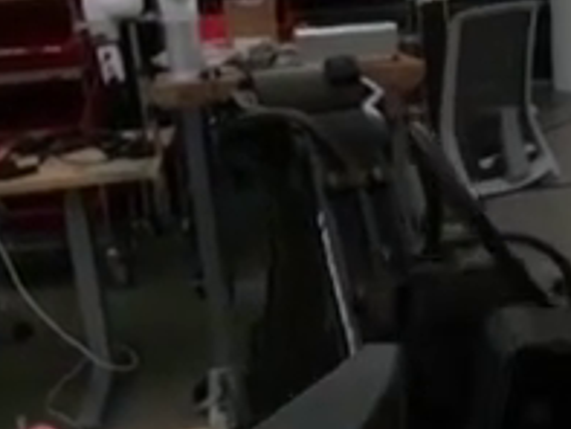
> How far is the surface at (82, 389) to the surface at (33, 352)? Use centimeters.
43.8 cm
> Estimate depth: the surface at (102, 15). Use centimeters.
267.5 cm
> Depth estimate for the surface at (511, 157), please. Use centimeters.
326.1 cm
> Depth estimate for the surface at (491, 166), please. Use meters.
3.201 m
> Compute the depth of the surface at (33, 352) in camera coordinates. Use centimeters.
347.6 cm
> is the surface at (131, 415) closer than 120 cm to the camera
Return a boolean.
false
